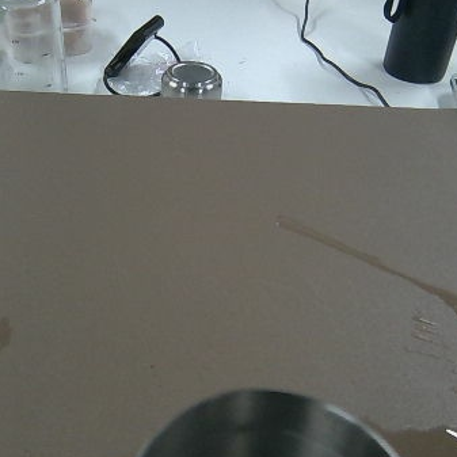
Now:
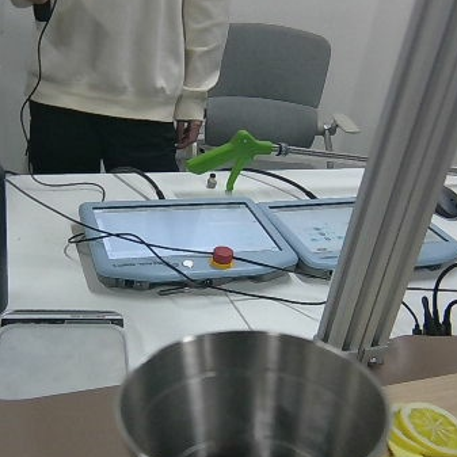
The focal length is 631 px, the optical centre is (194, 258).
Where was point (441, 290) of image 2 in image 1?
out of view
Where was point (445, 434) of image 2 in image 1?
out of view
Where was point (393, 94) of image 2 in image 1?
out of view
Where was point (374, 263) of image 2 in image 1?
out of view
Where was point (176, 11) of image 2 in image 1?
out of view
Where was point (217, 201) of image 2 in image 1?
out of view
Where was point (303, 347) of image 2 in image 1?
out of view
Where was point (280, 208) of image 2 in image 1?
out of view
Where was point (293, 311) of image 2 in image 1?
out of view
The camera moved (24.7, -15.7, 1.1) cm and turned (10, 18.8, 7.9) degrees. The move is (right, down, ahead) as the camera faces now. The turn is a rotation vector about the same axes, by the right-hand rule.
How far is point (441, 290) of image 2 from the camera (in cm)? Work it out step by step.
In image 1: out of view, so can't triangulate
Estimated depth ≈ 94.1 cm
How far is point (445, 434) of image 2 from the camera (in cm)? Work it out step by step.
In image 1: out of view, so can't triangulate
Estimated depth ≈ 49.8 cm
